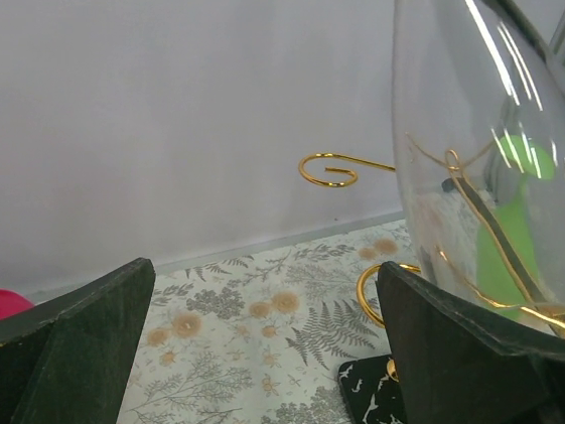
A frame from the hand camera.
Checking: how far is the surface at (114, 332) from my camera right now?
4.4 in.
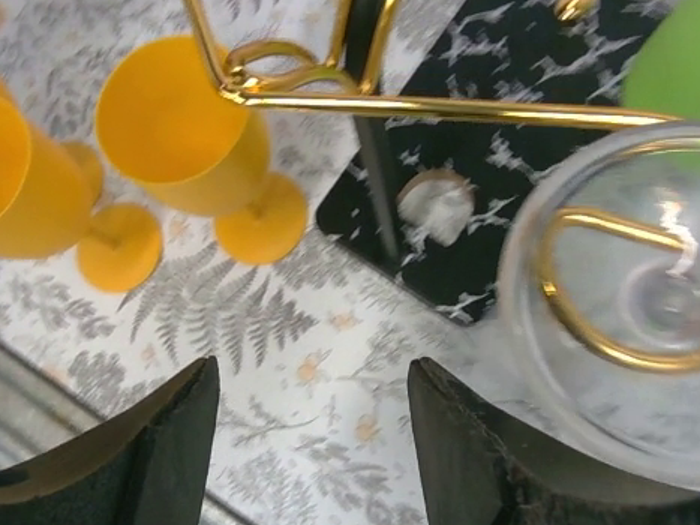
Checking: how far is the surface at (65, 125) from my camera right now?
19.6 in.
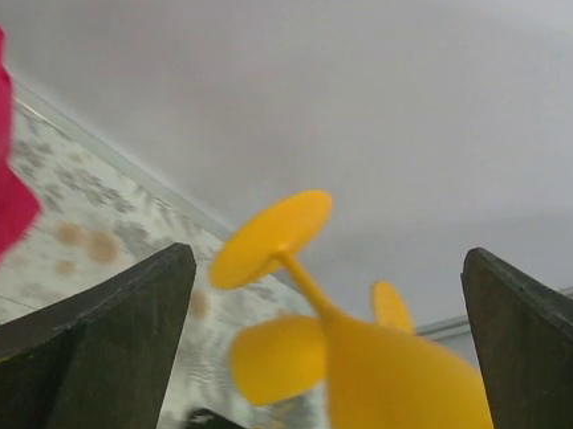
Checking: how far is the surface at (503, 139) from my camera right now?
24.1 in.
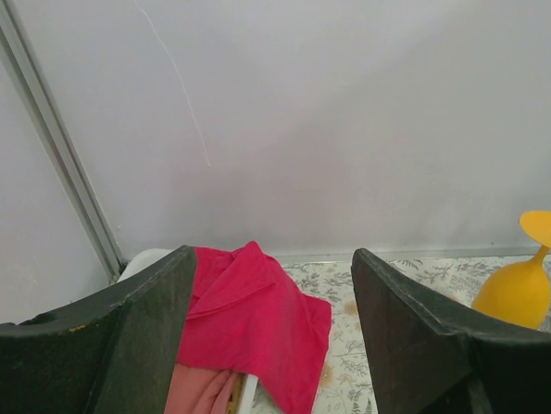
Checking: how far is the surface at (80, 271) from my camera right now?
25.9 in.
